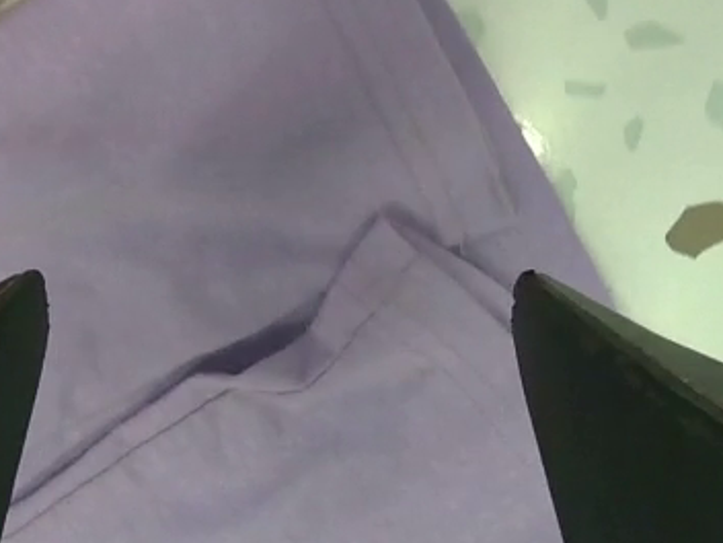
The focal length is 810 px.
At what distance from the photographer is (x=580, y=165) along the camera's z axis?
8.50 inches

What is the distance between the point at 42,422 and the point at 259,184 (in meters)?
0.090

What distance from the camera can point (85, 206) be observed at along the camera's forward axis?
0.203m

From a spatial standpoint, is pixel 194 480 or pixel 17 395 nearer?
pixel 17 395

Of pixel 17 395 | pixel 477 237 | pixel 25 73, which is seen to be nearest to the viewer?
pixel 17 395

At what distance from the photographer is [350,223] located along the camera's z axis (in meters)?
0.213

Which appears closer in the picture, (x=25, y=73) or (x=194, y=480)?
(x=25, y=73)

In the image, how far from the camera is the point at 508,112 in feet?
0.685

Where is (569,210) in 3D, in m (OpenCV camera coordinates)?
(0.055, -0.016, 0.219)

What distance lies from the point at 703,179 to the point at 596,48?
47 millimetres

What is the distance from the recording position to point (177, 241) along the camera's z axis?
0.209 meters

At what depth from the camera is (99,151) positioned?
0.199m

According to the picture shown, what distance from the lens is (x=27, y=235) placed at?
20.3 centimetres

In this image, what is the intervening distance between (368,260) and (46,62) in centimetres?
9.7

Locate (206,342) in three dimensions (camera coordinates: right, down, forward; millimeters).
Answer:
(-42, 19, 219)

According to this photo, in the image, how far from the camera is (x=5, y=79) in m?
0.190

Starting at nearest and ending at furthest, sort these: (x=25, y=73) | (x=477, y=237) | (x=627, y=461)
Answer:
1. (x=627, y=461)
2. (x=25, y=73)
3. (x=477, y=237)

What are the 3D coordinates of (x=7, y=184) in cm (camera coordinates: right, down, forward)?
(-9.1, -2.2, 19.8)

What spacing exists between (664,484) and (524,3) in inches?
5.42

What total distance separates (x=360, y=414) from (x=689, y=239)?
101 mm

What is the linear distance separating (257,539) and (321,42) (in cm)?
14.2

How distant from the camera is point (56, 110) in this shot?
0.194m

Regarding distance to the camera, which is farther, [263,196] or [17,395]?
[263,196]
